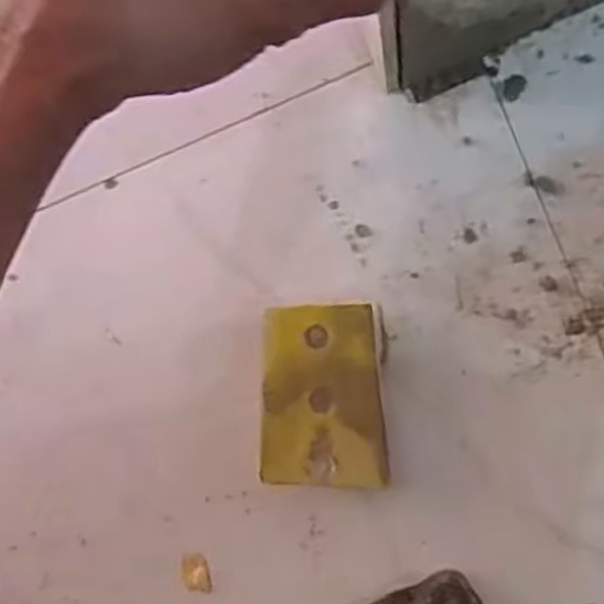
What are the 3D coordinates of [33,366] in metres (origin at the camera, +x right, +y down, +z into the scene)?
(-0.178, 0.043, 0.520)

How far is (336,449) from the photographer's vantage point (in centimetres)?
45.4

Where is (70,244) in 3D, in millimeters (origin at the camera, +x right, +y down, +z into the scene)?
(-152, -38, 516)

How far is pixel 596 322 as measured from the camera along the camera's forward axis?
46.7 cm

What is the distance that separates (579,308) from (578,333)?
0.048ft

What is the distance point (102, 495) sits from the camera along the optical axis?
51.2cm

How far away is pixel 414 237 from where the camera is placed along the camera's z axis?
48.1 centimetres

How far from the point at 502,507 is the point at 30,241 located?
0.34 m

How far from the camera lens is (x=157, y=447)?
0.51m

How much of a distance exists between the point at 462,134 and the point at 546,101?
51 mm

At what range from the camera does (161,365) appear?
0.51m

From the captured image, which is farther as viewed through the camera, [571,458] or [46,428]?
[46,428]

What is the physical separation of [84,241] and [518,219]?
27.4 cm

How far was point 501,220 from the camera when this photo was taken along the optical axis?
47.4cm

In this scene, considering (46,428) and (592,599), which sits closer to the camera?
(592,599)

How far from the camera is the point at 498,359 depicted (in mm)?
475

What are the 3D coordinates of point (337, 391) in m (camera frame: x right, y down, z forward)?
(0.020, 0.051, 0.455)

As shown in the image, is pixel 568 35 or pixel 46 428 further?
pixel 46 428

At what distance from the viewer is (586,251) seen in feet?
1.53

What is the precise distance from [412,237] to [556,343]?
0.10m

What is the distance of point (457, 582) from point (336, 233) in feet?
0.71
